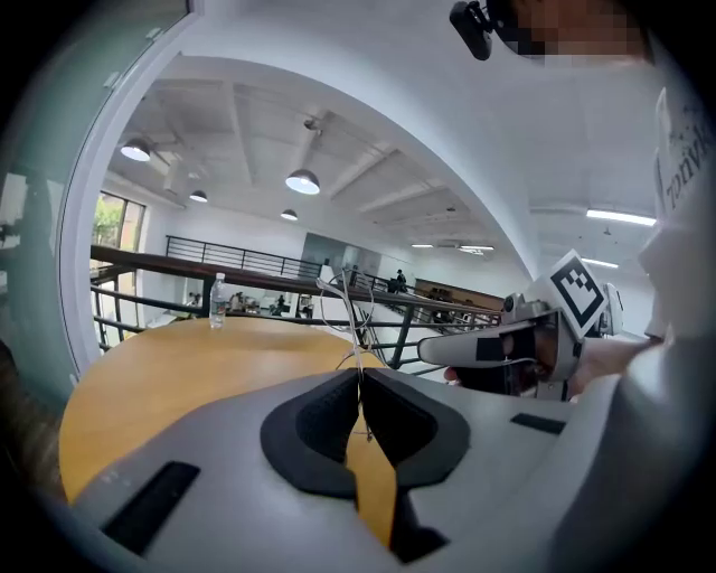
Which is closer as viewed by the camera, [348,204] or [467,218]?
[467,218]

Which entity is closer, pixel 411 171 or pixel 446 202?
pixel 411 171

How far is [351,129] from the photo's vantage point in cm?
230.7

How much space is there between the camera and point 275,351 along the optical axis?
55.9cm

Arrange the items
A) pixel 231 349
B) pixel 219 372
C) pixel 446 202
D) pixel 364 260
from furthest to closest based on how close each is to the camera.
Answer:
1. pixel 364 260
2. pixel 446 202
3. pixel 231 349
4. pixel 219 372

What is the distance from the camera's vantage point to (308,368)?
1.712ft

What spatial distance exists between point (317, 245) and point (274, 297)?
2370 millimetres

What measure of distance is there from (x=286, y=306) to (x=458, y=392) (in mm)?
6237

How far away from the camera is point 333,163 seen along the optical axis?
367.3 centimetres

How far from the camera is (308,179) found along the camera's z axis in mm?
2089

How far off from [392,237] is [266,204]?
4761mm

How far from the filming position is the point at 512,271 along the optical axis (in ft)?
13.992

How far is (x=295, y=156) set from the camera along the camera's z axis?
11.073ft

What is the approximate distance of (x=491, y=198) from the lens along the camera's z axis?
162.3cm

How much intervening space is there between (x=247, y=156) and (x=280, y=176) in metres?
1.249

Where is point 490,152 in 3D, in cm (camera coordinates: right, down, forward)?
(163.4, -163.3, 143.7)

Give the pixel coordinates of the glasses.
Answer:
(356, 323)

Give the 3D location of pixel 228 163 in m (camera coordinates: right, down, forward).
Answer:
(-3.617, -3.389, 3.425)
